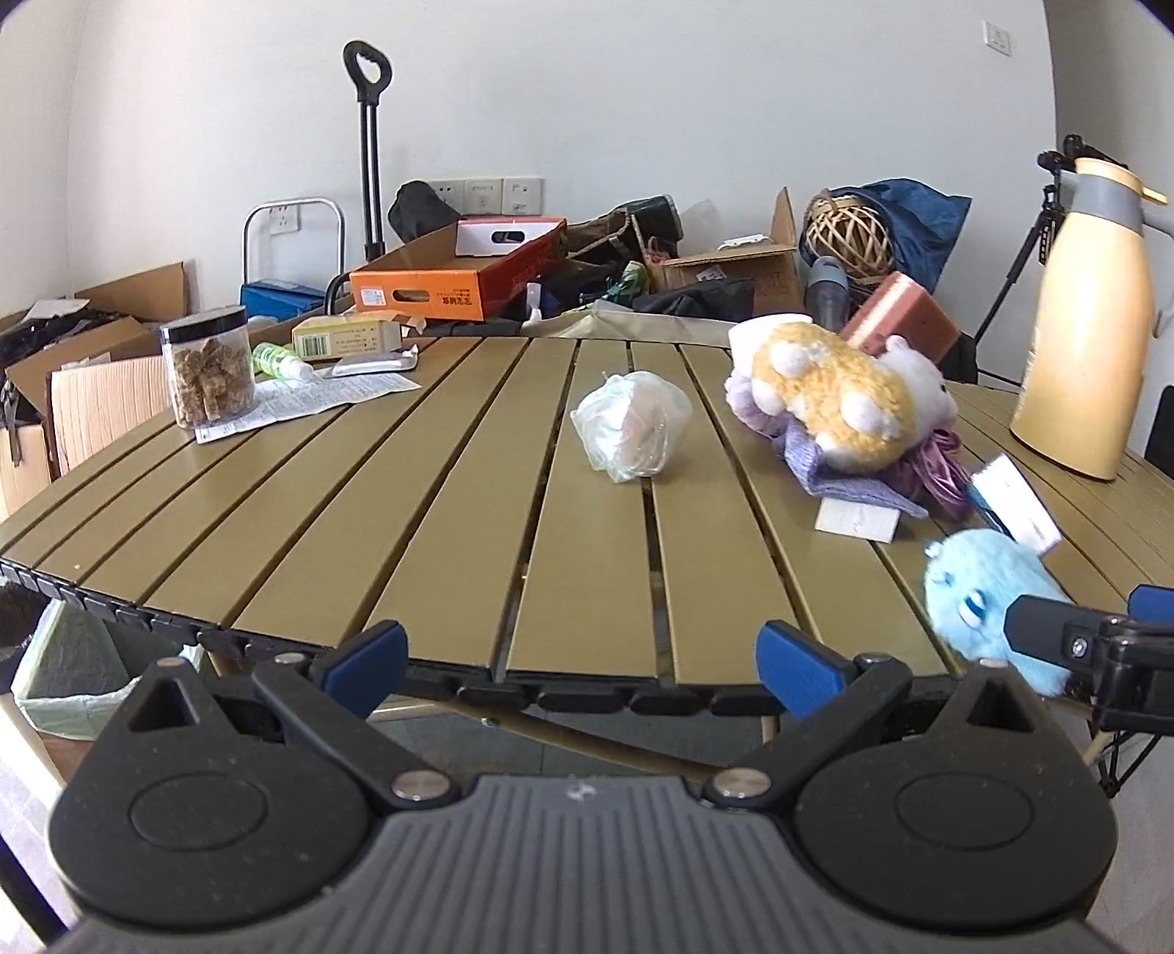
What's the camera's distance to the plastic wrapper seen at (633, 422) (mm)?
294 mm.

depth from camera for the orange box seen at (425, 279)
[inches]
27.2 in.

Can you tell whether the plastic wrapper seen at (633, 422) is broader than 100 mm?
No.

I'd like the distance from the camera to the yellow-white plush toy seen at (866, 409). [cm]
25.1 cm.

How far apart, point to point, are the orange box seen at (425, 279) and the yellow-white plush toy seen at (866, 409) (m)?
0.621 m.

